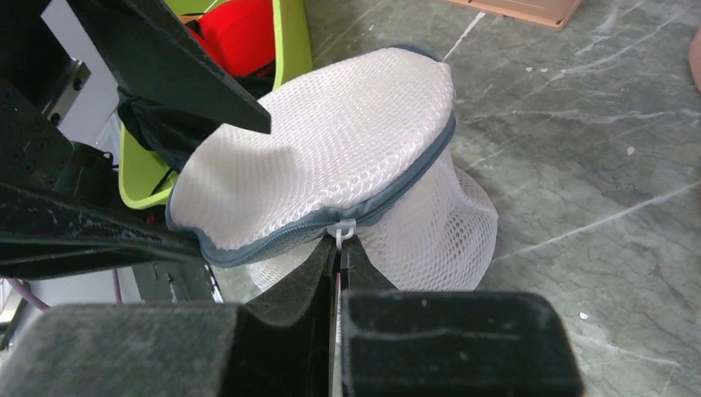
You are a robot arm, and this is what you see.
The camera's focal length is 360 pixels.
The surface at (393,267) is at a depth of 15.5 centimetres.
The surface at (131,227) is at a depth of 12.3 centimetres.
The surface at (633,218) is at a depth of 21.6 centimetres.
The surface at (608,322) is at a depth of 21.0 centimetres.
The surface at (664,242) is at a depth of 20.6 centimetres.
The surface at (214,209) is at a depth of 15.8 centimetres.
